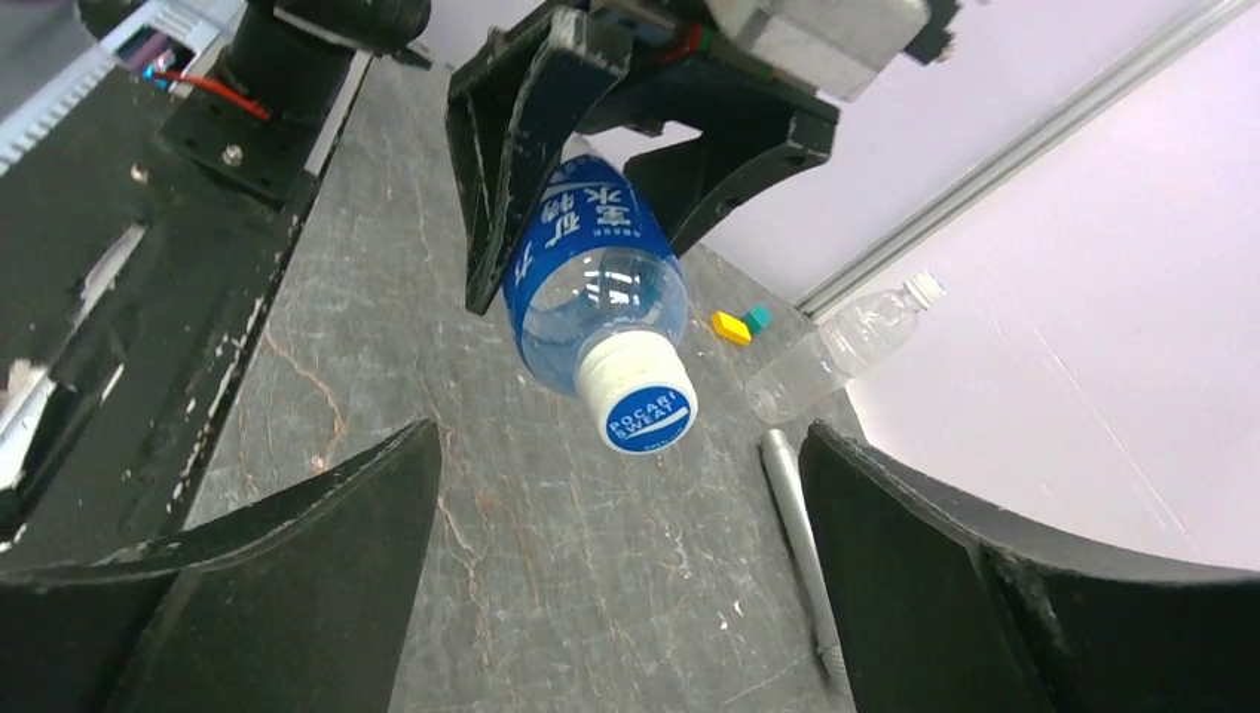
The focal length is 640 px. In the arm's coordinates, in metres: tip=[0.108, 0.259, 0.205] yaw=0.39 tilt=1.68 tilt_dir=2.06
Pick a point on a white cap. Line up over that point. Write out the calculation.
White cap: at (636, 392)
Going straight down, the gripper lands at: (287, 680)
Error right in the picture ~ 0.008 m
Error up in the picture ~ 0.020 m
Picture right, in the arm's axes = (cos(yaw), sin(yaw)) = (cos(0.39), sin(0.39)) = (0.925, 0.380)
Picture up, in the arm's axes = (-sin(yaw), cos(yaw)) = (-0.380, 0.925)
Move = error right * picture right + error up * picture up = 0.008 * (0.925, 0.380) + 0.020 * (-0.380, 0.925) = (0.000, 0.022) m
New position = tip + move = (0.108, 0.259) + (0.000, 0.022) = (0.108, 0.281) m
Distance to move = sqrt(0.000**2 + 0.022**2) = 0.022 m
Lined up to begin with (within 0.02 m)? 0.022 >= 0.02, so no
